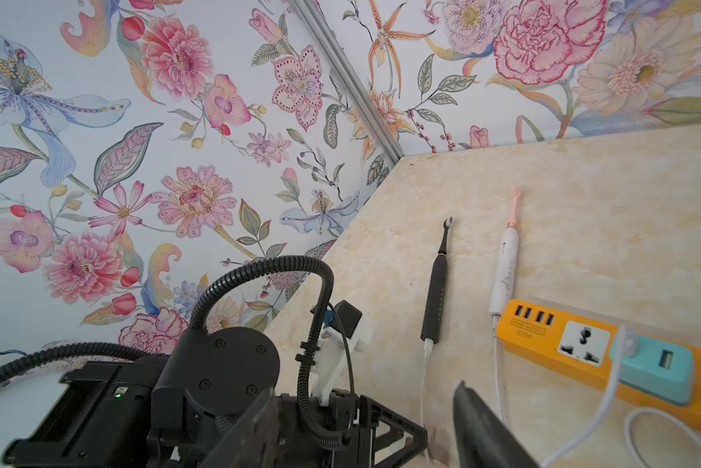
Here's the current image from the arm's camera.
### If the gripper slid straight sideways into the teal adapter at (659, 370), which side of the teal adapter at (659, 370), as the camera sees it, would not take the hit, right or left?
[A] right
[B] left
[A]

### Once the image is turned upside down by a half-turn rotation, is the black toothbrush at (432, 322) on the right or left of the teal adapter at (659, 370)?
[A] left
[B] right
[B]

